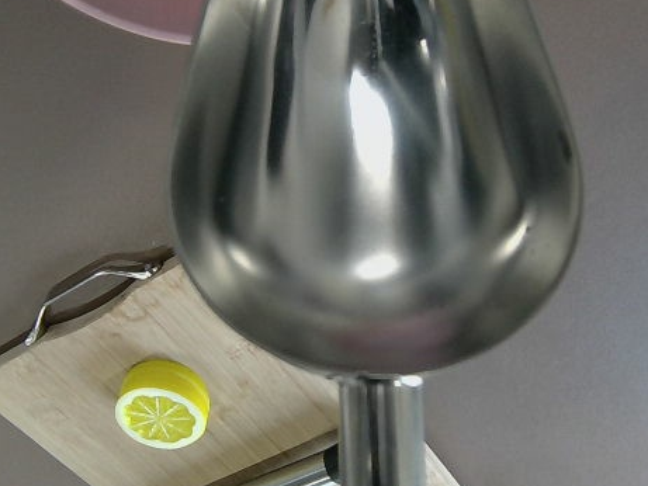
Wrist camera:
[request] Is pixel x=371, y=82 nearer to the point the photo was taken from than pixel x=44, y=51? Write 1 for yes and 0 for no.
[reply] 1
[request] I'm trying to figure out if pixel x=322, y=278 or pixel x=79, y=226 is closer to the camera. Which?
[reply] Pixel x=322, y=278
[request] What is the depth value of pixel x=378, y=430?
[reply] 12.4 centimeters
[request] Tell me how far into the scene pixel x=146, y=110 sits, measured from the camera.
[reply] 34.9 centimeters
